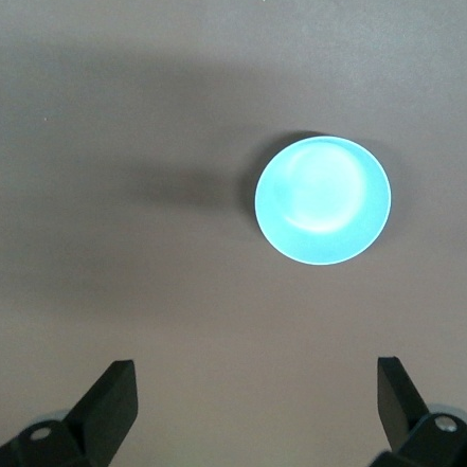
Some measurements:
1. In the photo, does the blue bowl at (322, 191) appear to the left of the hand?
no
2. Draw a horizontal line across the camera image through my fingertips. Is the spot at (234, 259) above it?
Yes.
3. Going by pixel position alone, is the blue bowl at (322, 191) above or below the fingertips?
In the shot, the blue bowl at (322, 191) is above the fingertips.
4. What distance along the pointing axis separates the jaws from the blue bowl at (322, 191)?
Depth-wise, along the approach, the blue bowl at (322, 191) lies in front of the fingers by 24.1 centimeters.
